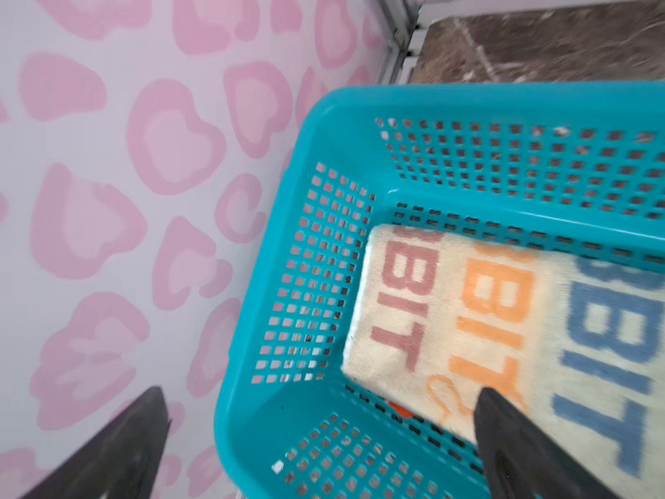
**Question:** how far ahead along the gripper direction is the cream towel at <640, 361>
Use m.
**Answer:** Roughly 0.064 m.

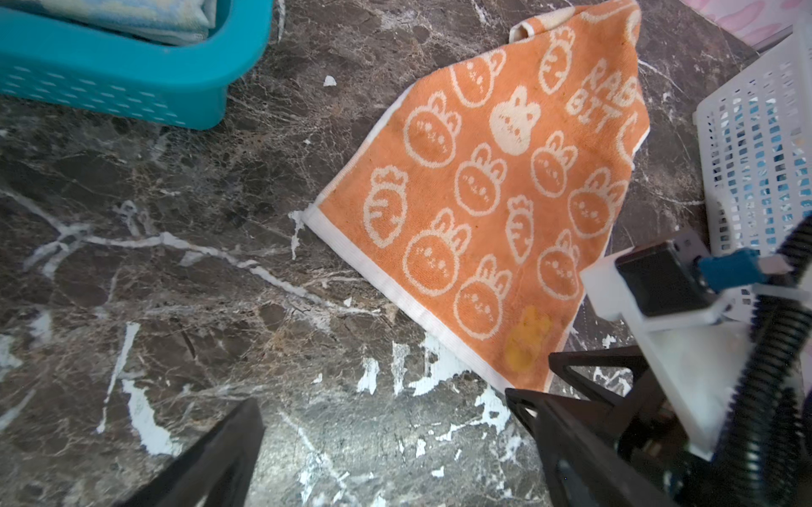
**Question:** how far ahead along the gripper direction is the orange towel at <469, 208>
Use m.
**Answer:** Roughly 0.183 m.

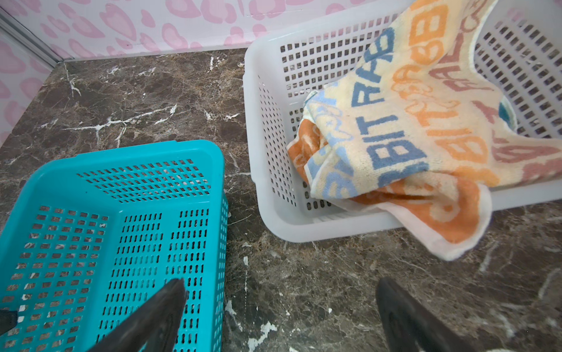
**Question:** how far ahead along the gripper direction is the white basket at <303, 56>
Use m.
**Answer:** Roughly 0.278 m.

